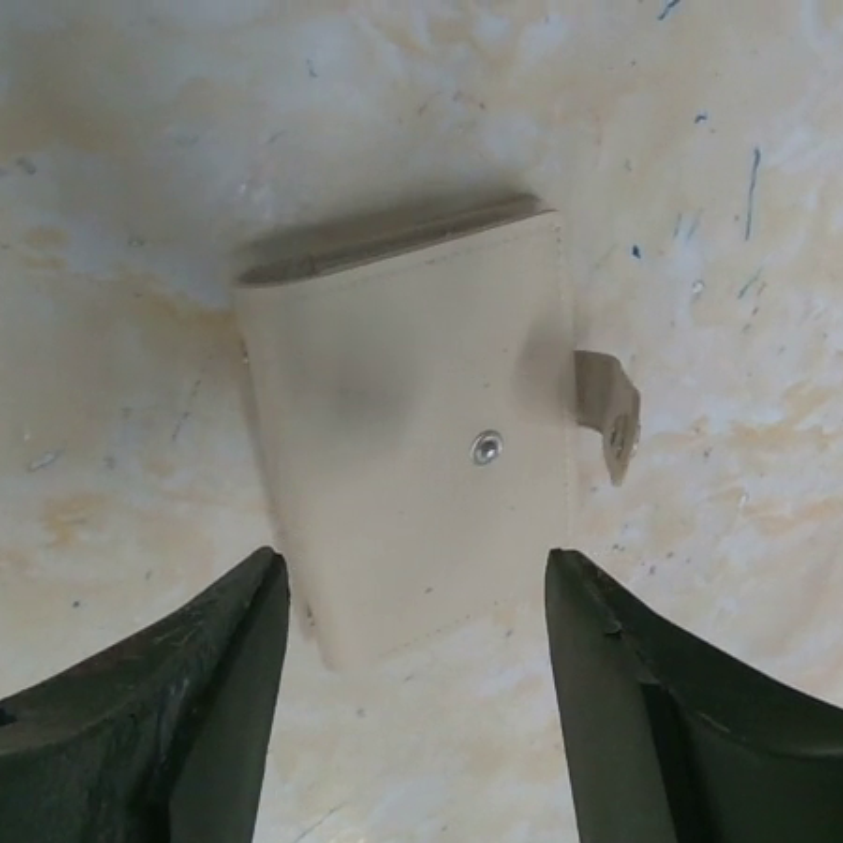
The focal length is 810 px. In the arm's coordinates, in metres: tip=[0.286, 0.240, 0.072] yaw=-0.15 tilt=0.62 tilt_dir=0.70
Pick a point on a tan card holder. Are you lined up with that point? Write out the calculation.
Tan card holder: pixel (428, 388)
Going straight down, the gripper lands at: (334, 464)
Gap right in the image ≈ 0.023 m
Gap up in the image ≈ 0.016 m
Image right, in the arm's axes = (cos(yaw), sin(yaw)) = (cos(-0.15), sin(-0.15)) = (0.989, -0.149)
Image up, in the arm's axes = (-sin(yaw), cos(yaw)) = (0.149, 0.989)
Move = gap right × image right + gap up × image up = 0.023 × (0.989, -0.149) + 0.016 × (0.149, 0.989) = (0.025, 0.012) m
Goal = tip + move = (0.286, 0.240) + (0.025, 0.012) = (0.311, 0.252) m
Length of the move = √(0.025² + 0.012²) = 0.028 m
Lined up (within 0.02 m)? 0.028 ≥ 0.02, so no
